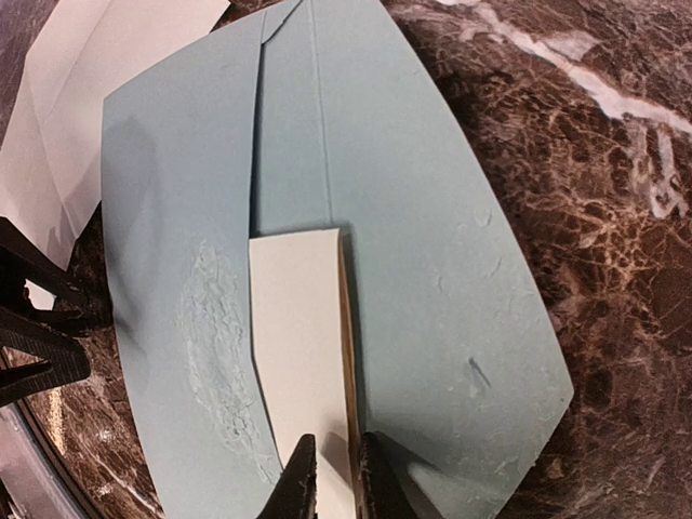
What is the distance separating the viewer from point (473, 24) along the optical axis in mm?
76

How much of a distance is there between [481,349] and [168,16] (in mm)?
165

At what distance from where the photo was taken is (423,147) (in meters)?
0.085

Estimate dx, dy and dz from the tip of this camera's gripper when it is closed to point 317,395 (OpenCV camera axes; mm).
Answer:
(-6, -14, 6)

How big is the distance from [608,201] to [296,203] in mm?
79

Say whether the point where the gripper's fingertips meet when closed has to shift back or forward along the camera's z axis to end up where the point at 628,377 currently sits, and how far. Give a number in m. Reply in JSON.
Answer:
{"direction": "back", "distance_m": 0.027}

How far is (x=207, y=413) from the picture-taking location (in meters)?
0.122

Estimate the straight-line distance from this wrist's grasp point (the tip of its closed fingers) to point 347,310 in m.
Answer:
0.039

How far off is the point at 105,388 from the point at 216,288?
0.352 ft

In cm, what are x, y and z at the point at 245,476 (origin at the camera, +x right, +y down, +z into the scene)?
(-3.3, 7.9, 11.7)

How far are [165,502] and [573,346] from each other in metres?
0.188

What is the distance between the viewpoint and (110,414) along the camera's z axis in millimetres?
158

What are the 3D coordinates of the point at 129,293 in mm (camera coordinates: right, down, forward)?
(-85, 14, 136)

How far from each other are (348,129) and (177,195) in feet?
0.213

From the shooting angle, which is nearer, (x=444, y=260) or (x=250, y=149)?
(x=444, y=260)

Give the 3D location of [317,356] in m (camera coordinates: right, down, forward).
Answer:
(-0.005, 0.026, 0.099)

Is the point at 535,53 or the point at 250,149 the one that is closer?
the point at 535,53

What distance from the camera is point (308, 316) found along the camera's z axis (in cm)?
9.9

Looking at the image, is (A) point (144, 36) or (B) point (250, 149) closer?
(B) point (250, 149)

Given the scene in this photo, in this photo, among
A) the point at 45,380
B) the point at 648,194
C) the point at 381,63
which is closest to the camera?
the point at 648,194

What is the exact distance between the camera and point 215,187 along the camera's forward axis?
11.1cm

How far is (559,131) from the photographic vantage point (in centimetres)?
7.1

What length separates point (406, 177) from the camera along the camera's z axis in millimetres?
87

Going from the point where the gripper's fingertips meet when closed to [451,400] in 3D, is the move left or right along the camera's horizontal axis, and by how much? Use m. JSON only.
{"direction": "right", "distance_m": 0.028}

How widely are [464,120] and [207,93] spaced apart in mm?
84

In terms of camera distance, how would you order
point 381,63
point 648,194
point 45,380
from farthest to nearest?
point 45,380 → point 381,63 → point 648,194

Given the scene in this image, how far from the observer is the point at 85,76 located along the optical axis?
0.150 metres
